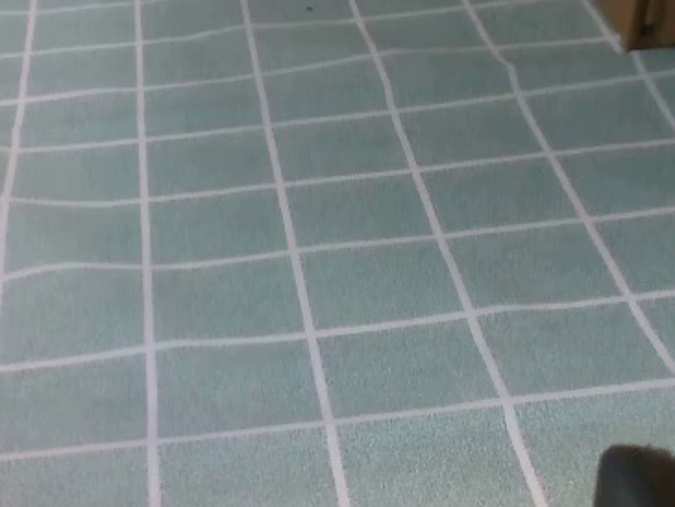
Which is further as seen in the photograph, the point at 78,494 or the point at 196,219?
the point at 196,219

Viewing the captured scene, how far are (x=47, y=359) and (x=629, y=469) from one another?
0.727 ft

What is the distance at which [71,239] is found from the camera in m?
0.347

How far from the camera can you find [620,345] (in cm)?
31.0

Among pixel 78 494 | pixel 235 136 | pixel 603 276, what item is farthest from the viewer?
pixel 235 136

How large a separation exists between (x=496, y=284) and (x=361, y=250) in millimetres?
42

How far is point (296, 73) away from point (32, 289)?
146mm

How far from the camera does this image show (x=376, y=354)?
30.7 cm

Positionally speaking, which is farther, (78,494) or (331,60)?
(331,60)

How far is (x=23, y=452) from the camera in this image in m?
0.279

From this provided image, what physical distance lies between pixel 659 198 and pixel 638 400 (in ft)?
0.296

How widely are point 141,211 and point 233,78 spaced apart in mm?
88

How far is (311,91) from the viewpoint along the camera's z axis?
1.365ft

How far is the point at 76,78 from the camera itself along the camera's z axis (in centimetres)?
42.5

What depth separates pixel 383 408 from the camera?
291 millimetres

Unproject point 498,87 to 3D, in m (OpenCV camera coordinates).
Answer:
(0.058, -0.060, 0.416)

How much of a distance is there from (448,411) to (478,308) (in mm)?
42

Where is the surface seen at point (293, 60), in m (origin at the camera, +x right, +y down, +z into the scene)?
(-0.017, -0.074, 0.434)

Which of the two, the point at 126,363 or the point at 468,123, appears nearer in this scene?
the point at 126,363

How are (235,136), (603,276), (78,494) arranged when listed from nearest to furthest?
1. (78,494)
2. (603,276)
3. (235,136)

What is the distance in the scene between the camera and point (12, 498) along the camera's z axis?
26.8cm

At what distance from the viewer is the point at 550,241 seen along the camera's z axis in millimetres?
345

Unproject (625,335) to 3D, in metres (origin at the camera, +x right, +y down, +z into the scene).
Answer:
(0.078, 0.023, 0.313)
